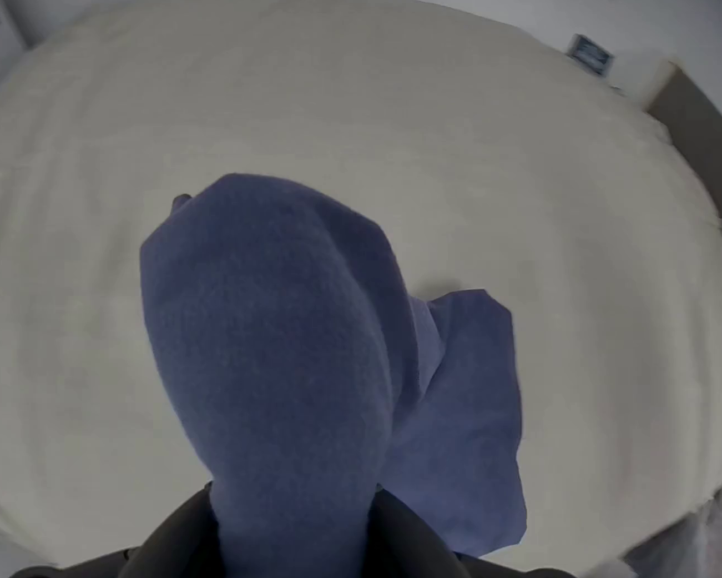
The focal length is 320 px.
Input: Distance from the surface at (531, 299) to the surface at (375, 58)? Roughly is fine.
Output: About 356 millimetres, straight-line.
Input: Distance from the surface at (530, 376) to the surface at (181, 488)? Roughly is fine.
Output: About 265 millimetres, straight-line.
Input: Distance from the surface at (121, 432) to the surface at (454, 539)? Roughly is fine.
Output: About 236 millimetres, straight-line.
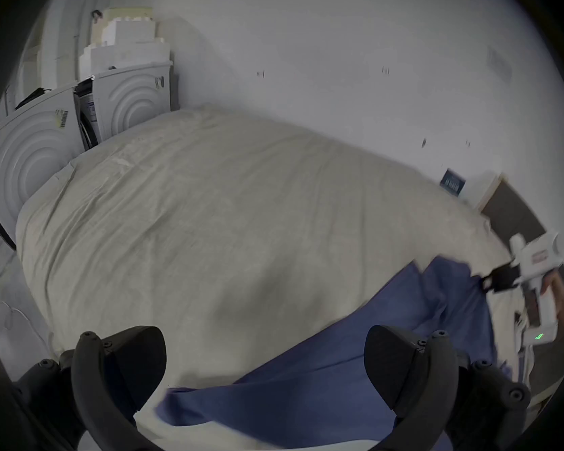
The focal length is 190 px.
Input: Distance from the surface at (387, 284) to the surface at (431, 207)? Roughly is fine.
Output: About 500 millimetres, straight-line.
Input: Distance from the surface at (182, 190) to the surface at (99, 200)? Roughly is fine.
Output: About 220 millimetres, straight-line.
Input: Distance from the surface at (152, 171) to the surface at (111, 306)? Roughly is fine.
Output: About 358 millimetres, straight-line.
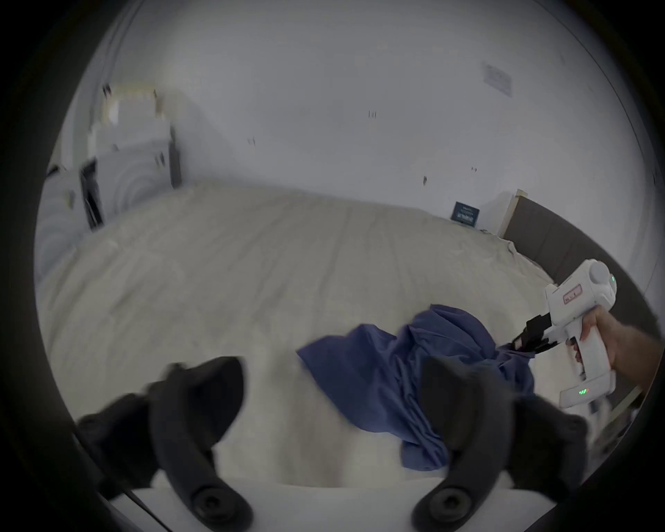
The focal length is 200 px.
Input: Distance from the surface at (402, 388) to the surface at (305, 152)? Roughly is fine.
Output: About 1062 millimetres, straight-line.
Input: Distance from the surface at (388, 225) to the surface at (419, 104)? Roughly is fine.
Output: About 691 millimetres, straight-line.
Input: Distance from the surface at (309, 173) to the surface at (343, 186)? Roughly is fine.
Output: About 197 millimetres, straight-line.
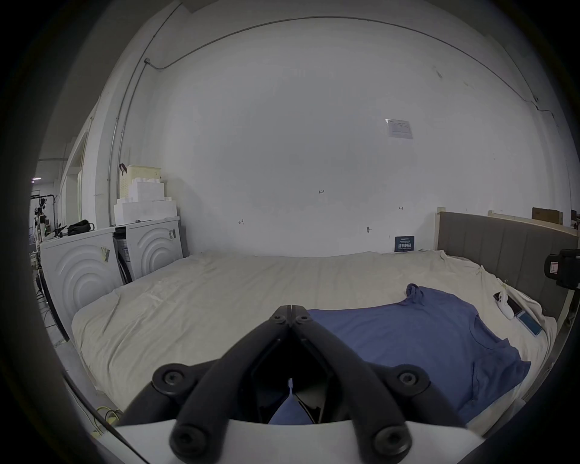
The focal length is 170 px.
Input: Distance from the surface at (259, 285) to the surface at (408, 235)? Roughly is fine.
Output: About 1129 millimetres, straight-line.
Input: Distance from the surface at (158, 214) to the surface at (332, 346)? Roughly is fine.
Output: About 1531 millimetres, straight-line.
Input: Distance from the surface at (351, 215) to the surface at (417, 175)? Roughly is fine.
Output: About 634 millimetres, straight-line.
